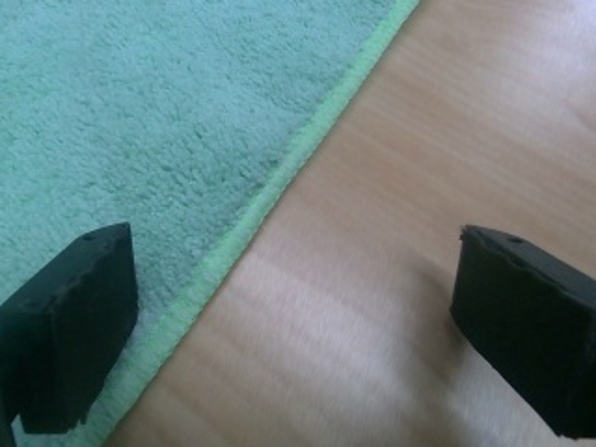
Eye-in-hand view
closer to viewer the point at (520, 284) vs the cloth at (53, 120) ... the point at (520, 284)
estimated depth of the point at (293, 418) ... 93 mm
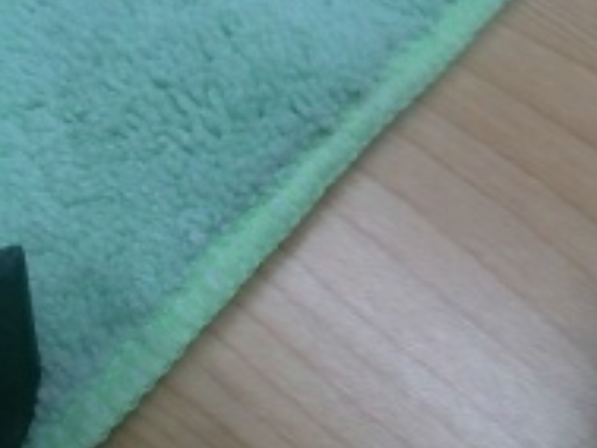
estimated depth of the hem at (336, 171) ... 111 mm
